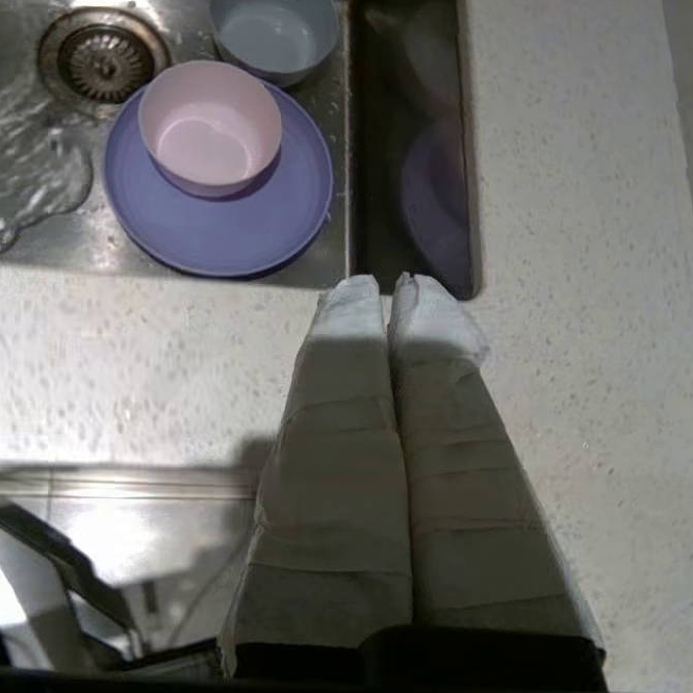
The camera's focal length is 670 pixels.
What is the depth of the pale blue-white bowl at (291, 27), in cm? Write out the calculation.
Actual size ~ 12.0 cm
Edge pixels: (212, 27), (338, 27)
Size in the image = 338 - 212 = 126 px
Depth = focal length * actual size / size in the image = 670 * 12.0 / 126 = 63.8 cm
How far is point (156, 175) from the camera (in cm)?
58.3
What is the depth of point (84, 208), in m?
0.58
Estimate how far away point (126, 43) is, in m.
0.63
